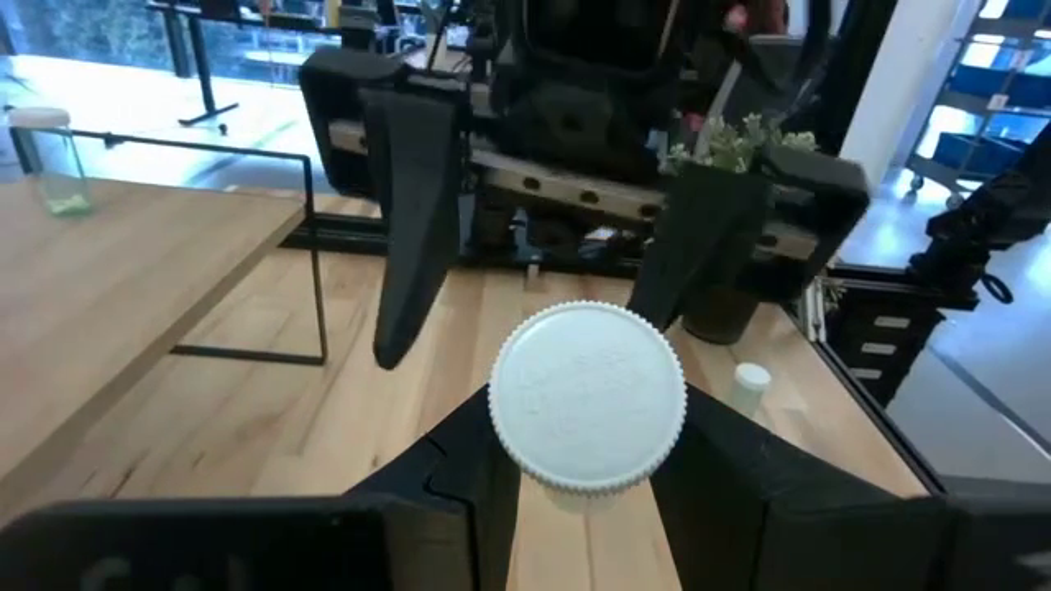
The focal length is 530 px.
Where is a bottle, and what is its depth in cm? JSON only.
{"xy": [45, 146], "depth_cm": 32.1}
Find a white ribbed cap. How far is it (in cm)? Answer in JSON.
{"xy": [30, 117], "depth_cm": 31.1}
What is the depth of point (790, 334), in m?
0.60
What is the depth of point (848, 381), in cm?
53.1
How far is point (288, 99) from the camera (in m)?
3.88
